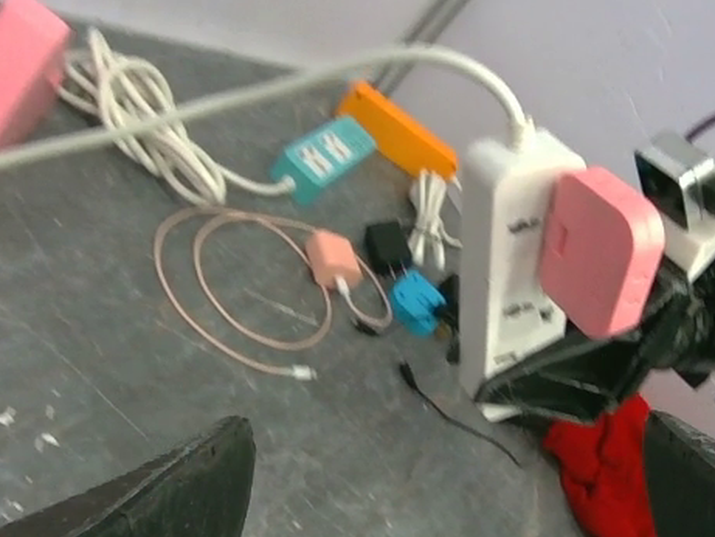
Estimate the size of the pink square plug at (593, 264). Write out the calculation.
True size ≈ 6.6 cm
Edges: (574, 322), (621, 181)
Apparent size = √((621 − 574)² + (322 − 181)²) = 149 px
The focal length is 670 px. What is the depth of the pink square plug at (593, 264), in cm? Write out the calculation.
Depth = focal length × true size / apparent size = 670 × 6.6 / 149 = 29.7 cm
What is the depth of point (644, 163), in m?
0.37
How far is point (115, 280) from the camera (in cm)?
45.9
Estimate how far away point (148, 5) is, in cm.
63.9
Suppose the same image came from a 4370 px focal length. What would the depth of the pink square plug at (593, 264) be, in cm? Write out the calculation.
Depth = focal length × true size / apparent size = 4370 × 6.6 / 149 = 193.6 cm
